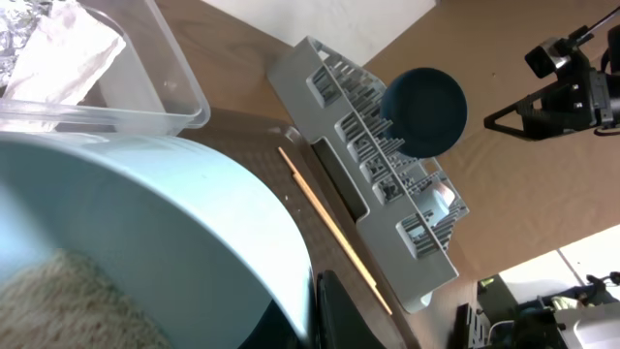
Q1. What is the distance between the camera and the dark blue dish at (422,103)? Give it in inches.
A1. 28.6 inches.

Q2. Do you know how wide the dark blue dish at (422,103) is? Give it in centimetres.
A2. 18.3 centimetres.

